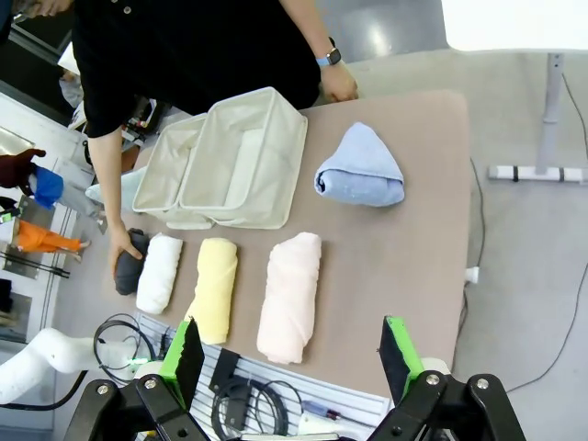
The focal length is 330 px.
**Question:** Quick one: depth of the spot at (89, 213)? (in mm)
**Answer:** roughly 3201 millimeters

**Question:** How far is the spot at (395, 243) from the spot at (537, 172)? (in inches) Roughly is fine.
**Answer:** roughly 42 inches

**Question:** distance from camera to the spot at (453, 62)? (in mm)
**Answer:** roughly 1597 millimeters

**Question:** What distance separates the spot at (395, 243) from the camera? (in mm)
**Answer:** roughly 576 millimeters

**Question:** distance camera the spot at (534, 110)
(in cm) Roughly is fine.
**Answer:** roughly 127 centimeters

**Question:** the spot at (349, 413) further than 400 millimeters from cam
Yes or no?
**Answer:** yes

